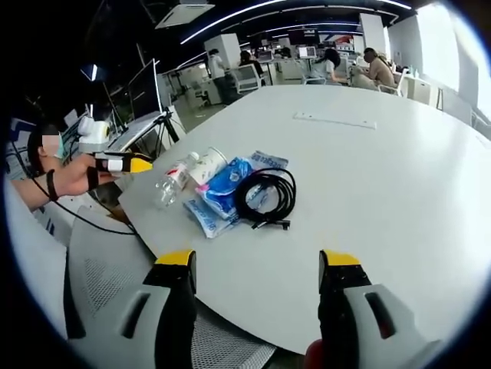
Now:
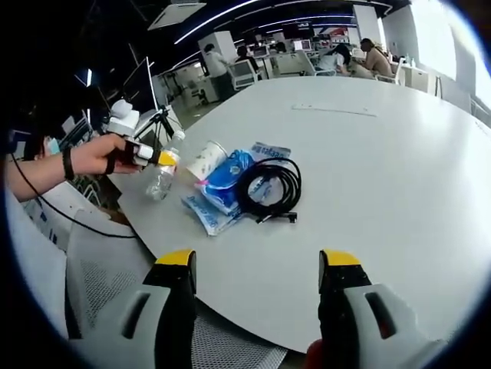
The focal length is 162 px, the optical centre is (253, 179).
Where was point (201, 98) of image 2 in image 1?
[204, 100]
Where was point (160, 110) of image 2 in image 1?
[164, 112]
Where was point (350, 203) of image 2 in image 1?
[341, 214]
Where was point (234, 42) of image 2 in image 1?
[240, 45]
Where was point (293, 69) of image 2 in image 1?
[297, 75]
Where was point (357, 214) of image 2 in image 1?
[347, 224]
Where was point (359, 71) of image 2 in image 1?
[361, 80]
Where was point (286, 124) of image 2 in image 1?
[286, 133]
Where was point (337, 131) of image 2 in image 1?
[334, 143]
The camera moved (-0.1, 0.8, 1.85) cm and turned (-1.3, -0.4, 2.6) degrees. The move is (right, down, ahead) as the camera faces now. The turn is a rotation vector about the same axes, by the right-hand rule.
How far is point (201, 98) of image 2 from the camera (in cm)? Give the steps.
In image 1: (204, 100)
Lens distortion: too large to triangulate
Depth: about 406.1 cm
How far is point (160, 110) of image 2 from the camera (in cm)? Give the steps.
In image 1: (164, 112)
Lens distortion: too large to triangulate
Depth: about 51.7 cm
